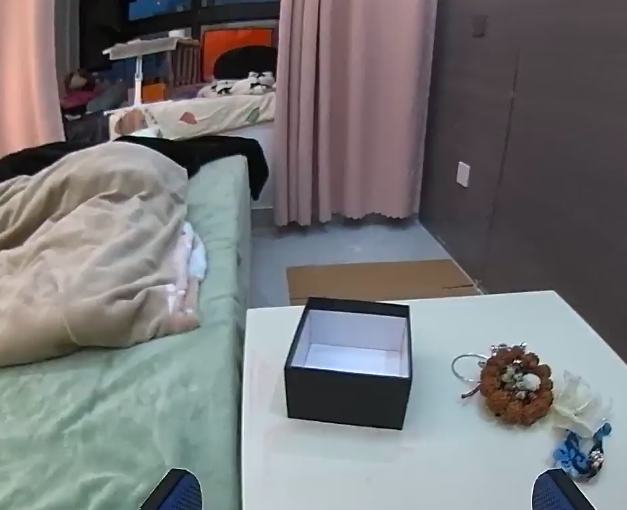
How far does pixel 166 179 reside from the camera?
0.823 metres

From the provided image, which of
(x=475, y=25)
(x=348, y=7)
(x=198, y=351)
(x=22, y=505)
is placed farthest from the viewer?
(x=348, y=7)

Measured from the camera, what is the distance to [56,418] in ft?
1.118

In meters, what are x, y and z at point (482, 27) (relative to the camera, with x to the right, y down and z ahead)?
(0.580, -0.898, 1.302)

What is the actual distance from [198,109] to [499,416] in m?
1.797

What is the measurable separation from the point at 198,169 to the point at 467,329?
1.041 meters

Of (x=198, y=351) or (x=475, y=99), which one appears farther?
(x=475, y=99)

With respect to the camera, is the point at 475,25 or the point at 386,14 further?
the point at 386,14

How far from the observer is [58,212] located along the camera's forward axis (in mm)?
676

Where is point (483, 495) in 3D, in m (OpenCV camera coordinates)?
(0.129, 0.180, 0.257)

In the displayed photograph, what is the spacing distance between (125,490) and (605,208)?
1.039 metres

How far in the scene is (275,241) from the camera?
6.101 feet

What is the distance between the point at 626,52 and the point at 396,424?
959mm

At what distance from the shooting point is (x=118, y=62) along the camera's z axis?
2.121m

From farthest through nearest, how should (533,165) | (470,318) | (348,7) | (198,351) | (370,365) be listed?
(348,7)
(533,165)
(470,318)
(198,351)
(370,365)

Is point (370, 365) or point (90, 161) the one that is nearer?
point (370, 365)

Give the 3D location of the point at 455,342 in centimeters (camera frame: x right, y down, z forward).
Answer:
(16.1, 9.6, 44.5)

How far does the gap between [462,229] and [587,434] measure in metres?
1.386

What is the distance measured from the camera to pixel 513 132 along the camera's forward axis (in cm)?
118.8

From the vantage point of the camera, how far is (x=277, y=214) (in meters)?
1.867

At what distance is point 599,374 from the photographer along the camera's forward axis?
37.4 centimetres

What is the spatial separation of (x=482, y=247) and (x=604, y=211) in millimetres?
636

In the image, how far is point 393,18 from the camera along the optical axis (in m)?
1.578
